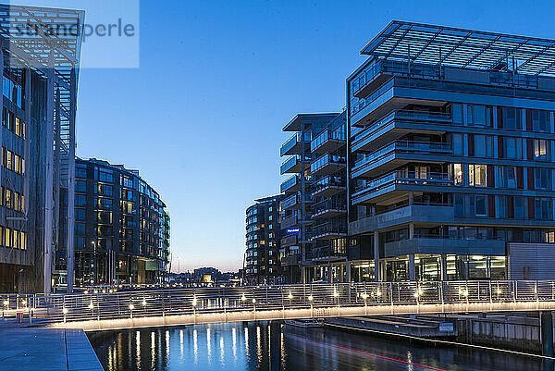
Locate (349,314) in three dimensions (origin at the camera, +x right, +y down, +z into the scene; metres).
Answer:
(4.41, 7.92, 42.56)

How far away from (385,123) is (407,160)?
4910mm

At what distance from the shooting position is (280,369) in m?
52.2

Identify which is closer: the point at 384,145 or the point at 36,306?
the point at 36,306

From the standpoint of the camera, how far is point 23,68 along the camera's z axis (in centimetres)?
6588

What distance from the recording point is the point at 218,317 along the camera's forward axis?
40.3 m

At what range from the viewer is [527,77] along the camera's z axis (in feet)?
260

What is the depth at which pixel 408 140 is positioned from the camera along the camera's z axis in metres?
73.7

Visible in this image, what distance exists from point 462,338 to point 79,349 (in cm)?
4851

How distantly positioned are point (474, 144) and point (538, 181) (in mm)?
8286

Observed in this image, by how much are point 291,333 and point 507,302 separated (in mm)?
36141

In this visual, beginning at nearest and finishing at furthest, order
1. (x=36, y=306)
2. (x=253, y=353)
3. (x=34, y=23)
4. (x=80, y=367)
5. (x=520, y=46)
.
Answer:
(x=80, y=367) < (x=36, y=306) < (x=34, y=23) < (x=253, y=353) < (x=520, y=46)

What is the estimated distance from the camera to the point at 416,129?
2820 inches

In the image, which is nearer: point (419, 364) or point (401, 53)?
point (419, 364)

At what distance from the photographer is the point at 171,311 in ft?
129

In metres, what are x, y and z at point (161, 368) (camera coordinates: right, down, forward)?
(-8.92, 14.07, 53.09)

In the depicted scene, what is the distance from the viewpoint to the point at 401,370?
50.4 metres

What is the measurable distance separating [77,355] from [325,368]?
34751 mm

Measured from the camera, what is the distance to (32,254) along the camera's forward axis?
68.7m

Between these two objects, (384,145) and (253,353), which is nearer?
(253,353)

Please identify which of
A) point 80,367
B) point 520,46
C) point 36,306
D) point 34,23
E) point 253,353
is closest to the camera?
point 80,367

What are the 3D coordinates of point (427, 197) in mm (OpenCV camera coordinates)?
(15887, 1271, 73062)

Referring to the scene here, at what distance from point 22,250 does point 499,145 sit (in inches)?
1955
